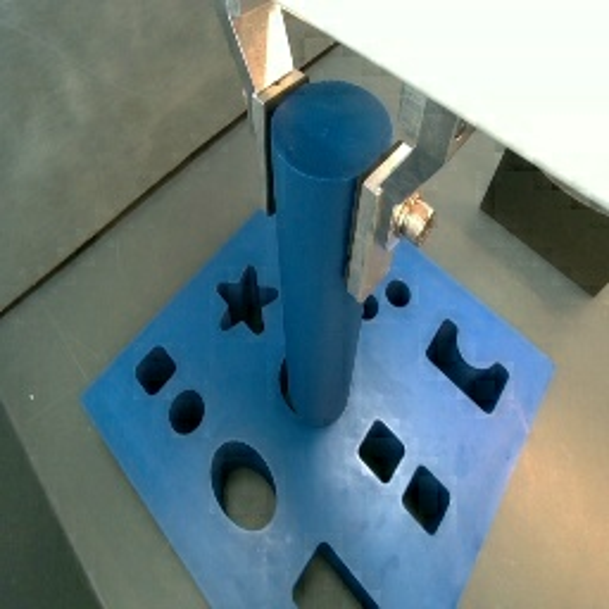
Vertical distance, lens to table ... 279 millimetres.
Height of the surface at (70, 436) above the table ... 0 millimetres.
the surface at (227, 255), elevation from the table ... 49 millimetres.
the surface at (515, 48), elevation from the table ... 244 millimetres.
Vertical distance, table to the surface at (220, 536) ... 49 millimetres.
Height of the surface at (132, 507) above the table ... 0 millimetres.
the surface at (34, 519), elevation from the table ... 19 millimetres.
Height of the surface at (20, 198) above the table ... 44 millimetres.
